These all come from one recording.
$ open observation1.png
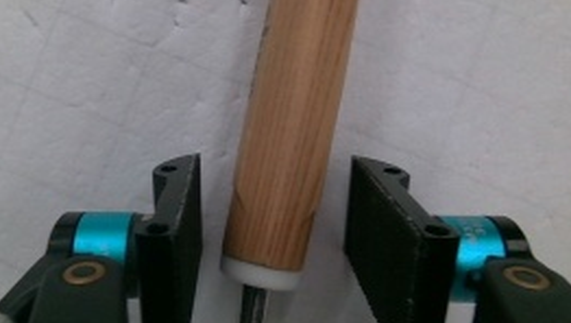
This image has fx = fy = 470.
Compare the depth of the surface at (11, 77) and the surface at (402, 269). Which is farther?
My answer is the surface at (11, 77).
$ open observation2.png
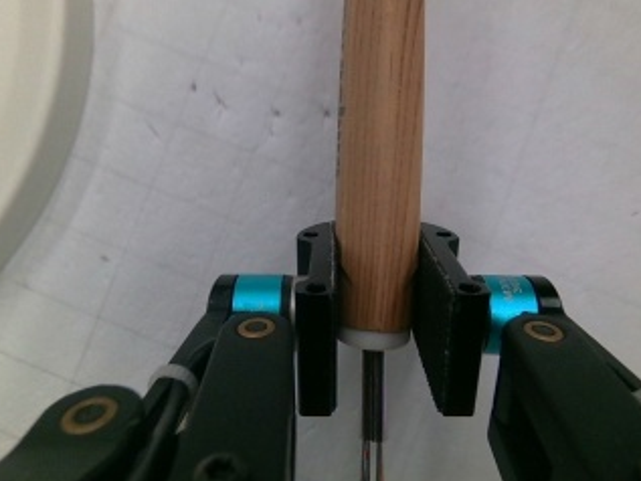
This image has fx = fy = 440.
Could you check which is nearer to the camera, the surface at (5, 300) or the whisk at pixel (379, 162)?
That's the whisk at pixel (379, 162).
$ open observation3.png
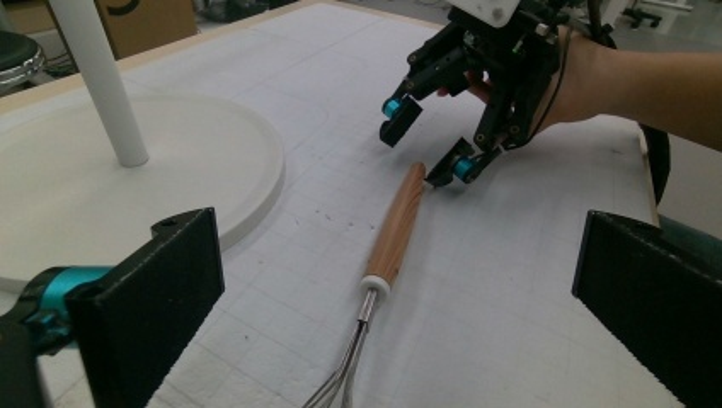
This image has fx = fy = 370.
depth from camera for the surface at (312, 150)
It's 0.310 m away.
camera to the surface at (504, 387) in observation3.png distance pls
0.176 m, roughly.
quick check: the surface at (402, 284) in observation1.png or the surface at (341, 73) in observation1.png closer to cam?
It looks like the surface at (402, 284) in observation1.png is nearer.
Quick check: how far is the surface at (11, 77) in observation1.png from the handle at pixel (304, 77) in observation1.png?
About 0.068 m, straight-line.
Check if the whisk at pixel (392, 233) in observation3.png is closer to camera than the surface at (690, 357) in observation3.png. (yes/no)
No
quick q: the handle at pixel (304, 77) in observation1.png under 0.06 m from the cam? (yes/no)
No
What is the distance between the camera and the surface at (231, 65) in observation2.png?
0.127 m, roughly.
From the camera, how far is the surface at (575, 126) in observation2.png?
It's 0.124 m away.
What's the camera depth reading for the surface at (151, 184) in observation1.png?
Close to 0.107 m.
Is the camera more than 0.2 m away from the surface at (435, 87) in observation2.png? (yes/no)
No
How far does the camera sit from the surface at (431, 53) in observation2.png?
That's 0.126 m.
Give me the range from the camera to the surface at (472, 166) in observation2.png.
Somewhere near 0.125 m.
